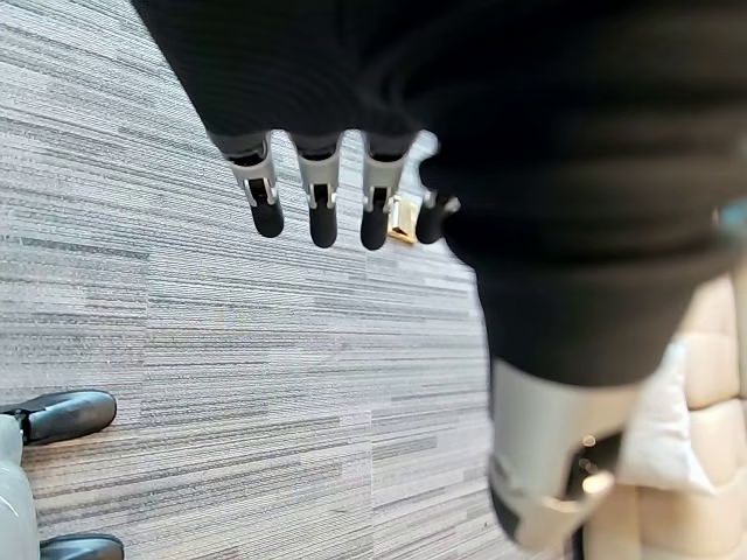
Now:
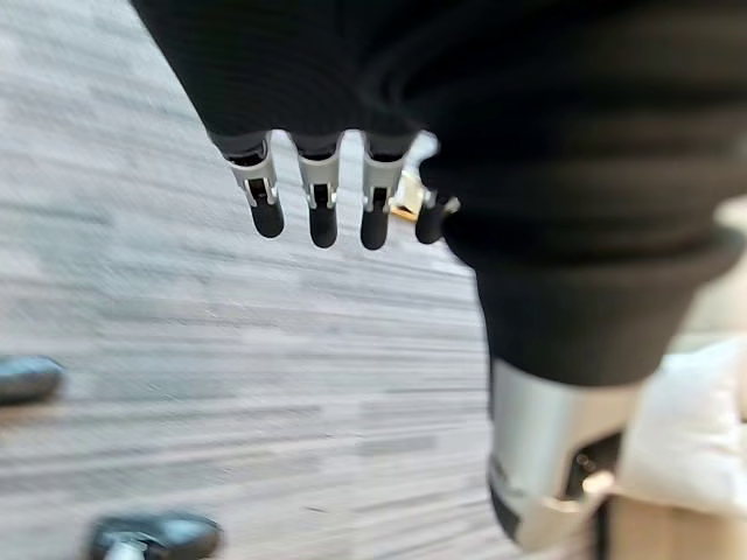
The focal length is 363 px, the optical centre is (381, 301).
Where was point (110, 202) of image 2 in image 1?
[145, 238]
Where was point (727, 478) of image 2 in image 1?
[681, 454]
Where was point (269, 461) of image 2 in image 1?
[297, 470]
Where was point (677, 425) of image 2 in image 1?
[638, 411]
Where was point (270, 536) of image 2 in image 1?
[301, 539]
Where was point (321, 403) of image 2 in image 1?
[338, 413]
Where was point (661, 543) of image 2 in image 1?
[628, 515]
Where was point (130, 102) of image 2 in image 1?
[158, 142]
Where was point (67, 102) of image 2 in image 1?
[100, 143]
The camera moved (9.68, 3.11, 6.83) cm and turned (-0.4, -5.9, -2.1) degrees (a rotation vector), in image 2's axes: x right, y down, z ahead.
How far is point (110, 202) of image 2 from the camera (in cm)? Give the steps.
Match in image 1: (145, 238)
Lens distortion: small
With the camera's turn undone = (145, 238) rotated by (0.4, 5.9, 2.1) degrees = (197, 232)
Disparity in x = 197 - 110 = 87 px
Pixels from centre = 197 - 381 = -184 px
Depth = (focal length * move right - pixels from centre * move ahead) / disparity = (363 * 9.68 - (-184) * 6.83) / 87 = (3513.84 - (-1256.72)) / 87 = 4770.56 / 87 = 54.8 cm
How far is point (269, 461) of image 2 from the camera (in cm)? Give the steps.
Match in image 1: (297, 470)
Lens distortion: small
With the camera's turn undone = (297, 470) rotated by (0.4, 5.9, 2.1) degrees = (330, 461)
Disparity in x = 330 - 269 = 61 px
Pixels from centre = 330 - 381 = -51 px
Depth = (focal length * move right - pixels from centre * move ahead) / disparity = (363 * 9.68 - (-51) * 6.83) / 61 = (3513.84 - (-348.33)) / 61 = 3862.17 / 61 = 63.3 cm
